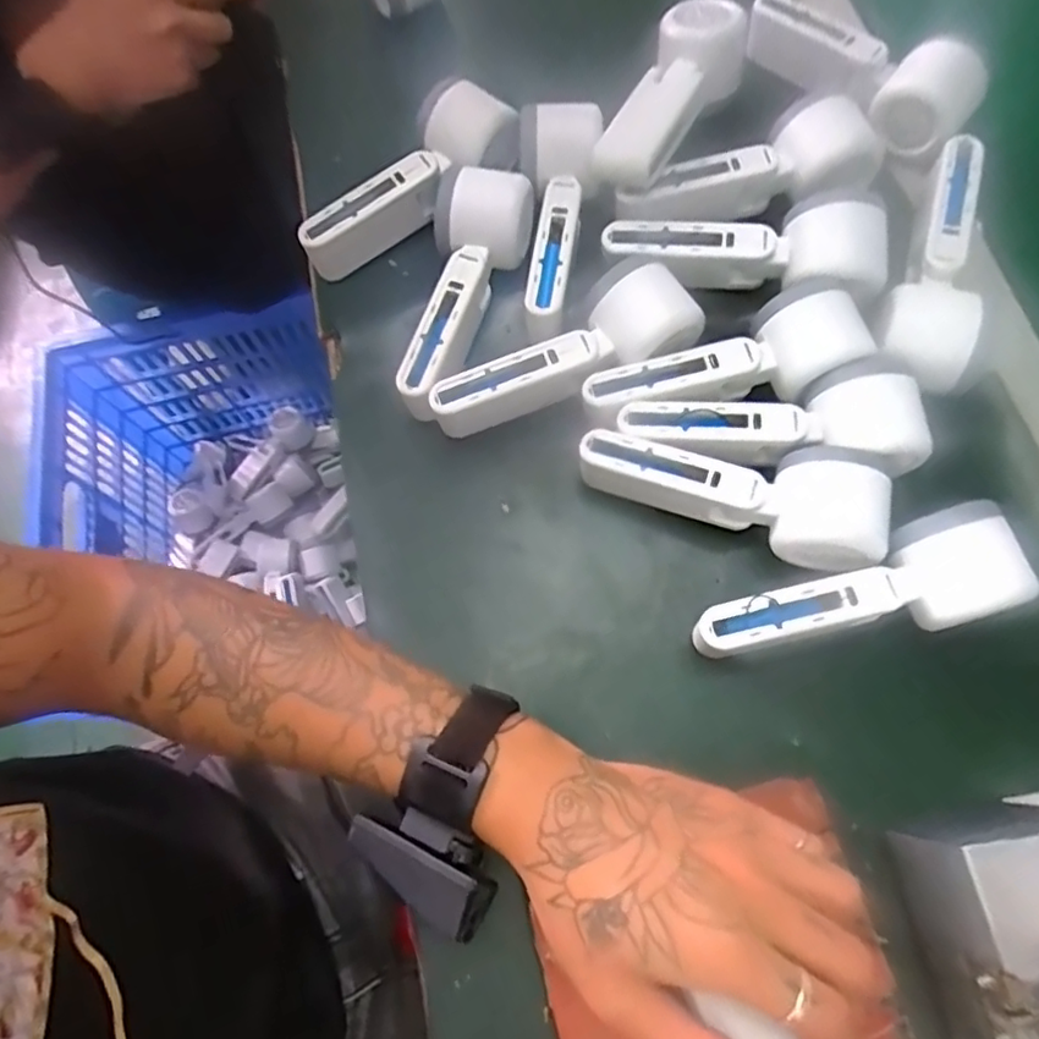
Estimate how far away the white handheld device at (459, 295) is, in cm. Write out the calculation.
Opposite edges: (486, 169), (427, 421)
Actual size ≈ 16.1 cm
Size in the image = √((486 − 427)² + (421 − 169)²) = 259 px
Focal length ≈ 700 px
Distance = focal length × actual size ÷ size in the image = 700 × 16.1 ÷ 259 = 43.5 cm
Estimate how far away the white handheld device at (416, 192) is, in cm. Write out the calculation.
Opposite edges: (298, 236), (517, 111)
Actual size ≈ 16.6 cm
Size in the image = √((517 − 298)² + (236 − 111)²) = 252 px
Distance = focal length × actual size ÷ size in the image = 700 × 16.6 ÷ 252 = 46.1 cm
